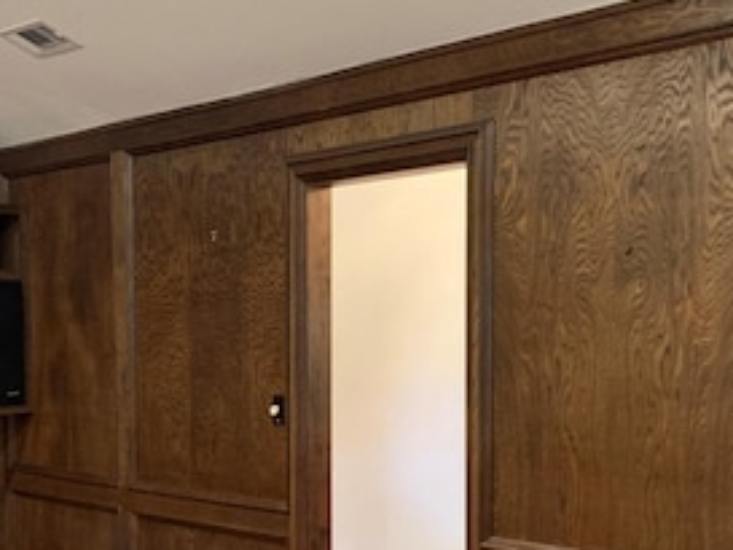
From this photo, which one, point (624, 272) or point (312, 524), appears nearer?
point (624, 272)

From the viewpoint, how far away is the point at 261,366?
4591mm

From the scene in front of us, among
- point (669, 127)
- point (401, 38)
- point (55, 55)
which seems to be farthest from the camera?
point (55, 55)

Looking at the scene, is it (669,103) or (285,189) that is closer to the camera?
(669,103)

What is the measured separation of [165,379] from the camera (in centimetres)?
503

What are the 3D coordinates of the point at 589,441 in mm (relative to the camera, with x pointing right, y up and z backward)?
(619, -467, -3503)

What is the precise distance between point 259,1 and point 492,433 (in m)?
1.53

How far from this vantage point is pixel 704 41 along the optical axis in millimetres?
3303

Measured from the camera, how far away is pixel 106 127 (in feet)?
17.4

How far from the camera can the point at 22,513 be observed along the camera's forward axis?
584cm

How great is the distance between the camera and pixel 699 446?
128 inches

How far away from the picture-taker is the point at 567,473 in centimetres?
355

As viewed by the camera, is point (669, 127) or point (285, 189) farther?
point (285, 189)

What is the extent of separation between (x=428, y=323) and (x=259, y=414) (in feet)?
2.93

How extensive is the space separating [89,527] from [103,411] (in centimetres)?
54

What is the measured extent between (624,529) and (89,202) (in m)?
2.97

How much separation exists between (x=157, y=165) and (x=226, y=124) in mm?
511

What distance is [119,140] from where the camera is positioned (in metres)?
5.23

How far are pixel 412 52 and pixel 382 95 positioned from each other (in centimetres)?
18

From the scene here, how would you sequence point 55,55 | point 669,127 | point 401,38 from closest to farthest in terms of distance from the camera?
point 669,127 < point 401,38 < point 55,55

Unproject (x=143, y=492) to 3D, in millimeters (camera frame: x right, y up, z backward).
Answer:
(-928, -903, -5087)

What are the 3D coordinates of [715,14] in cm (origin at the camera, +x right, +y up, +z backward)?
(86, 64, -326)

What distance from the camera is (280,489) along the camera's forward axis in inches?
177
